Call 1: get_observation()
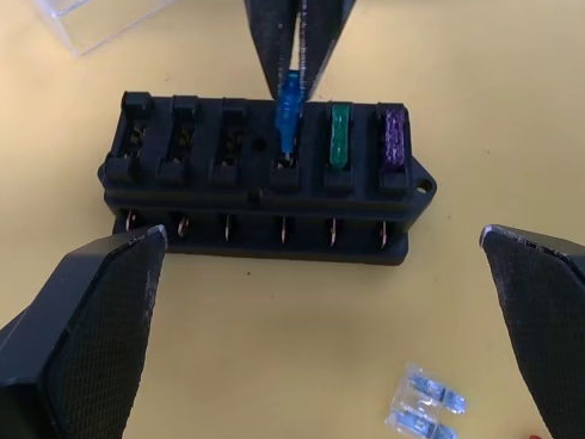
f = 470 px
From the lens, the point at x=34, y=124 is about 17 centimetres away.
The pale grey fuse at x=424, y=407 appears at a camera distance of 13 centimetres.
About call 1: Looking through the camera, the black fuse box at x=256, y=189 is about 13 centimetres away.
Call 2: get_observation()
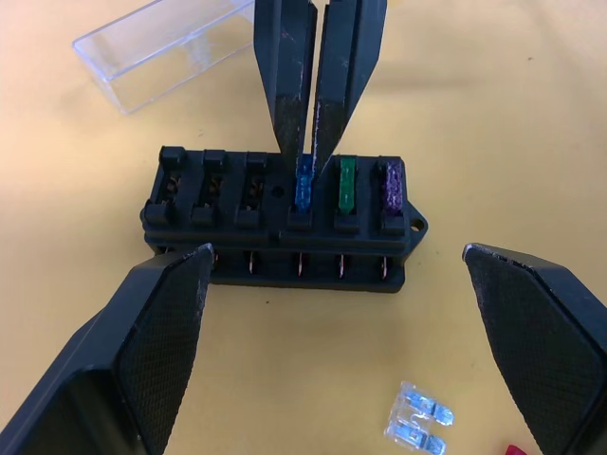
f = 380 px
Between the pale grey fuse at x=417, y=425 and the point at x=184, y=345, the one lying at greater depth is the pale grey fuse at x=417, y=425.
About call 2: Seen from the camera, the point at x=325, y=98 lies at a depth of 10 centimetres.
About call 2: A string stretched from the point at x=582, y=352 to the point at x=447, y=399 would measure 7 centimetres.
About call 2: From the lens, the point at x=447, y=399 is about 12 centimetres away.
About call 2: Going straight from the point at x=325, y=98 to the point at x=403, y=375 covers 9 centimetres.
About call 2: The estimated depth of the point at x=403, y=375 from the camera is 12 centimetres.
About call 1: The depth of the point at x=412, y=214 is 13 centimetres.
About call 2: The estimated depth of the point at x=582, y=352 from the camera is 6 centimetres.
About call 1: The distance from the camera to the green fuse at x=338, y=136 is 13 centimetres.
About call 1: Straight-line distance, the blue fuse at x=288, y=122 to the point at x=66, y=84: 11 centimetres.
